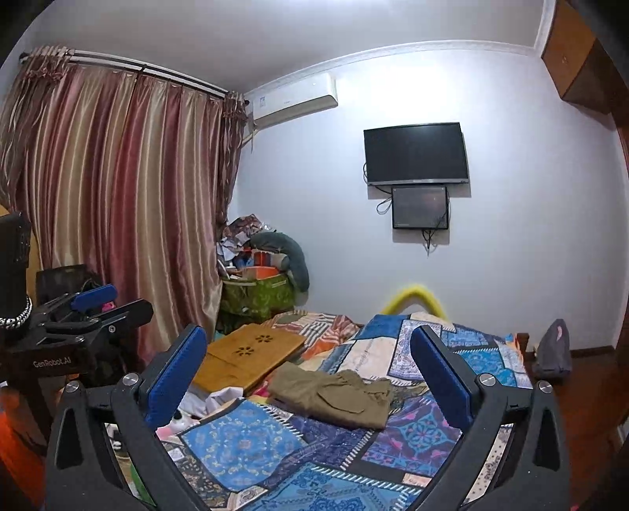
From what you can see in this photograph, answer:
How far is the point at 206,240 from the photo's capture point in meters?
1.914

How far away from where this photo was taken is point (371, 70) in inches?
60.13

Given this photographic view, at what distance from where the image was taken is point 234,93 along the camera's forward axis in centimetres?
204.0

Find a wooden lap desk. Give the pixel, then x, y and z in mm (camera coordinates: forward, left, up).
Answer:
[244, 354], at (910, 254, -380)

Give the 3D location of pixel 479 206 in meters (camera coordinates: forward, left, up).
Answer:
(1.321, -1.168, 0.369)

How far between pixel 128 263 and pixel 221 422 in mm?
1415

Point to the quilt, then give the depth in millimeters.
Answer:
(244, 452), 353 millimeters

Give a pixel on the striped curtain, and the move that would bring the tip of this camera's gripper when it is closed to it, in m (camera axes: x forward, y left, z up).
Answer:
[118,197], offset (1.160, 1.332, 0.484)

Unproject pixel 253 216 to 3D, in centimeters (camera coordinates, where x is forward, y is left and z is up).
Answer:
(228.5, 51.6, 42.6)

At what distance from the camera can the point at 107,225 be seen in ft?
4.074

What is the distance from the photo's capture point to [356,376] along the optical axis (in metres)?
0.614

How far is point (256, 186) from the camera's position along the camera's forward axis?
2.267 meters

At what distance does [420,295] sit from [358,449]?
1443mm

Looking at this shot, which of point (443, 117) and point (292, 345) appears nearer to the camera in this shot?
point (292, 345)

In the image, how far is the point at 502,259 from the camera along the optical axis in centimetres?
126.9

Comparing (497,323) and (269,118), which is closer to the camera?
(497,323)

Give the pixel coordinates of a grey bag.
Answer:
[554,350]

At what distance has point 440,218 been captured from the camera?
1.418 metres

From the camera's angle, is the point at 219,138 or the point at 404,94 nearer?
the point at 404,94

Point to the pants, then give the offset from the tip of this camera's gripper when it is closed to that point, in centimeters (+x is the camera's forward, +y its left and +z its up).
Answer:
(334, 397), offset (37.9, -6.4, -28.8)

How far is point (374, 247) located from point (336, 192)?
1.718 feet

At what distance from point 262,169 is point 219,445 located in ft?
7.422
